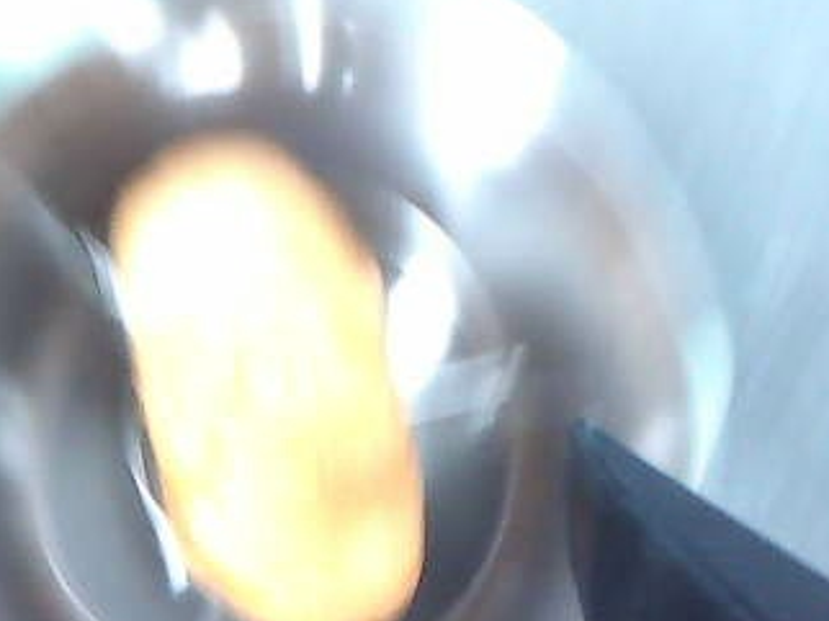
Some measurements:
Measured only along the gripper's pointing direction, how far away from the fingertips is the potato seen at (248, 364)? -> 8.2 cm.
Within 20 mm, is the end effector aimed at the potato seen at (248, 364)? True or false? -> False.
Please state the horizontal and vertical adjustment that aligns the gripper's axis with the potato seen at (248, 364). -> 0.2 cm to the left / 3.5 cm down.
